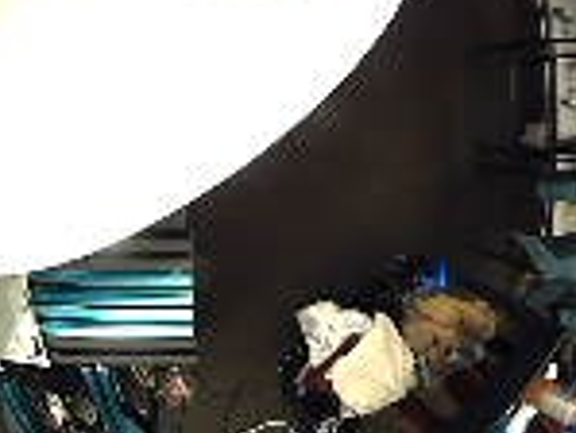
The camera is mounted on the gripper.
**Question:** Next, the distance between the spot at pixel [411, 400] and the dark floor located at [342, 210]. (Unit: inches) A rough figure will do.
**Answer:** 39 inches

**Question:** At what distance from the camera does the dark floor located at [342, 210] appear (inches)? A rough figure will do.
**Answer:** 46 inches

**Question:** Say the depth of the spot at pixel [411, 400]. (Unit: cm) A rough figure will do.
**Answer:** 118 centimetres

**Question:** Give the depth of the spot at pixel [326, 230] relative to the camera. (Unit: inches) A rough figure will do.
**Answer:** 46 inches

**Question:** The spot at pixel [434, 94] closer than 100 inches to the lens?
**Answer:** yes

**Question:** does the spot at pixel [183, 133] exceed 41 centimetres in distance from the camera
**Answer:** no

